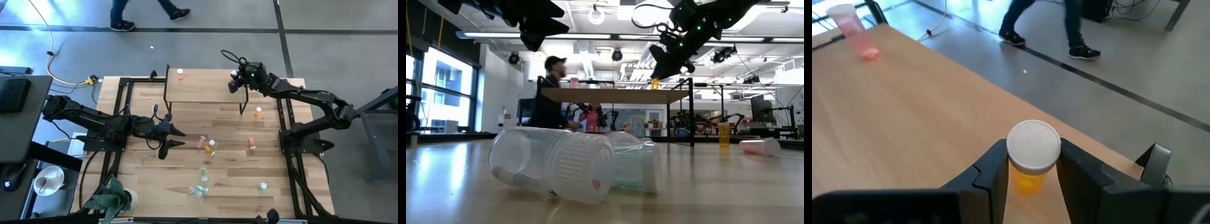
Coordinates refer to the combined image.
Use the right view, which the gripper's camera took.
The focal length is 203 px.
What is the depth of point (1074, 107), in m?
1.441
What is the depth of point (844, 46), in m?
0.272
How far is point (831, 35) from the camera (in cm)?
28.6
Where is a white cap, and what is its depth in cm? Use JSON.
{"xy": [1033, 146], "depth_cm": 9.3}
